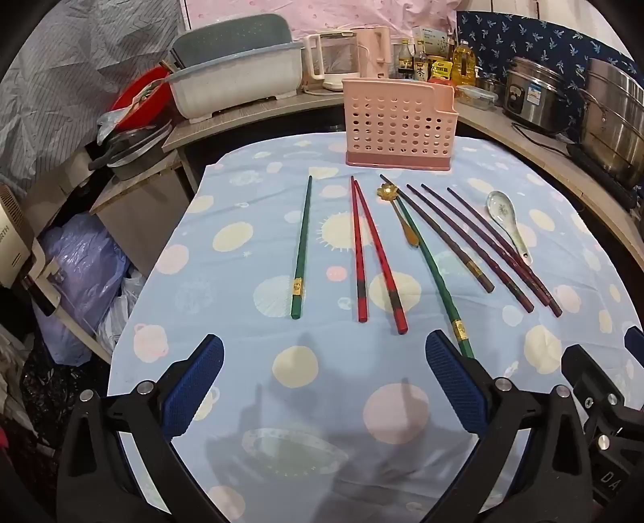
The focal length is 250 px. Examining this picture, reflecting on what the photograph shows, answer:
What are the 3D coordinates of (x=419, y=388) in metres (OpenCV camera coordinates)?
(0.071, 0.092, 0.154)

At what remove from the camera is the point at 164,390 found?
63 millimetres

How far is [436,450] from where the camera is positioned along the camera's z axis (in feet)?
0.391

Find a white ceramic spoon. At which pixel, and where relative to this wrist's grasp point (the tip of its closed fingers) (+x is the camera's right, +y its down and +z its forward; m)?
(508, 221), offset (0.249, -0.088, 0.131)

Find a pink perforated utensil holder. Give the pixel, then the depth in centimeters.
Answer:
[399, 125], 32.4 centimeters

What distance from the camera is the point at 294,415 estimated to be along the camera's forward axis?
150 mm

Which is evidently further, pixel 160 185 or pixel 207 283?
pixel 160 185

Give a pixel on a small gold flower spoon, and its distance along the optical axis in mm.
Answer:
(398, 214), 290 mm

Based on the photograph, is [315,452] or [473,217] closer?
[315,452]

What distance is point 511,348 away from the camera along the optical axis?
159mm

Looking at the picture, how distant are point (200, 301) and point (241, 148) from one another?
43.0 cm

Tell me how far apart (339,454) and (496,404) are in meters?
0.120

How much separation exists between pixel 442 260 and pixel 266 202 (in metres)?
0.236

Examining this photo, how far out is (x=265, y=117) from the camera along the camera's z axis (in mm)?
535

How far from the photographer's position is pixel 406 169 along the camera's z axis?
1.210ft

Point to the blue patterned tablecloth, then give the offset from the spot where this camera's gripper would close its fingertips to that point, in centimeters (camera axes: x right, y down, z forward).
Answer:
(242, 361), offset (-6.4, 4.6, 4.9)

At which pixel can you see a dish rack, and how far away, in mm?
[237, 75], 504 mm

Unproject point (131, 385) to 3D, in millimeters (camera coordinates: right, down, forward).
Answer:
(-177, 115, 157)

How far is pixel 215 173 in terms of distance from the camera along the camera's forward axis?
422 millimetres

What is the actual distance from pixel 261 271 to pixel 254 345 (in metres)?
0.080

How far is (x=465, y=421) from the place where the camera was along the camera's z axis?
6.2cm

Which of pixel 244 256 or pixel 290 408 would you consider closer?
pixel 290 408

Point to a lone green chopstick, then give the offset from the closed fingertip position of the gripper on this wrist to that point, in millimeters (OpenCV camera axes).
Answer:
(301, 249), offset (-22, -48, 128)
